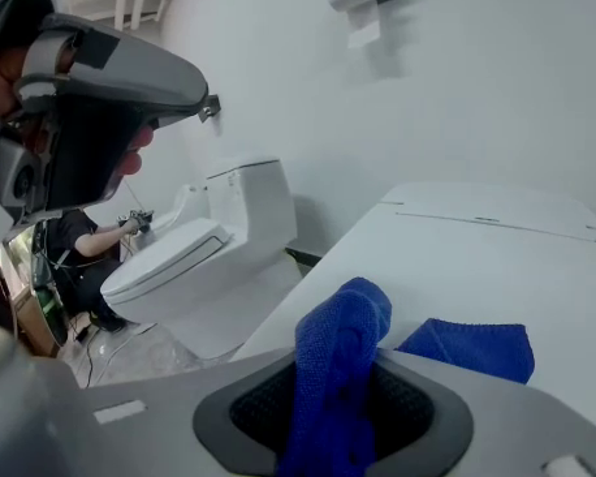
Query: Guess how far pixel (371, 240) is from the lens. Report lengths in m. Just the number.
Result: 0.240
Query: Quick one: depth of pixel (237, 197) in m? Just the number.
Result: 0.670
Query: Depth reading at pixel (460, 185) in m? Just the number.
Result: 0.314
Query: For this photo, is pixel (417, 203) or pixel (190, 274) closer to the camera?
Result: pixel (417, 203)
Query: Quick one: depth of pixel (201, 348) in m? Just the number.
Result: 0.694
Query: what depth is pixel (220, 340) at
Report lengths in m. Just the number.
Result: 0.713
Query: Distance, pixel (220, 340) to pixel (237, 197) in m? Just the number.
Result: 0.545
